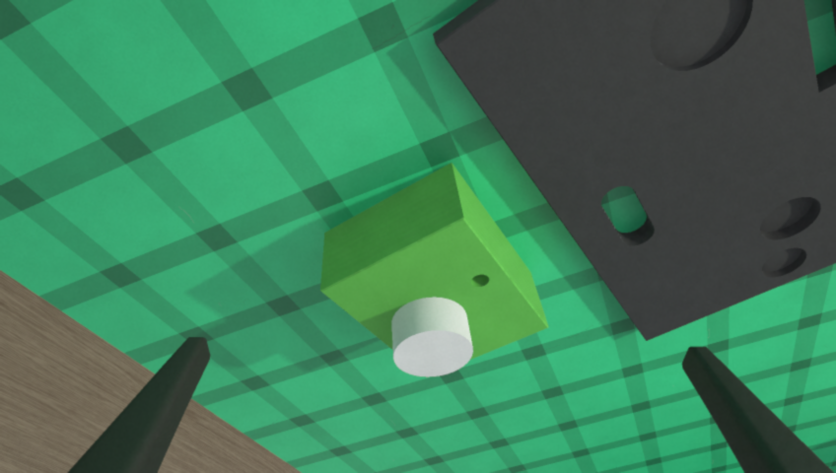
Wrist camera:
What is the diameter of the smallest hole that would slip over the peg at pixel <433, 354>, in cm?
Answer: 3 cm.
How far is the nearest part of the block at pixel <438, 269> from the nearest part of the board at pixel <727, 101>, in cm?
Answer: 2 cm.
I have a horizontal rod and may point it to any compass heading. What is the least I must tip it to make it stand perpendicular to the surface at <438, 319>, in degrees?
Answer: 0°.
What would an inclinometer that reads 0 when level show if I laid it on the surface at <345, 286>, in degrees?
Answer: 1°.
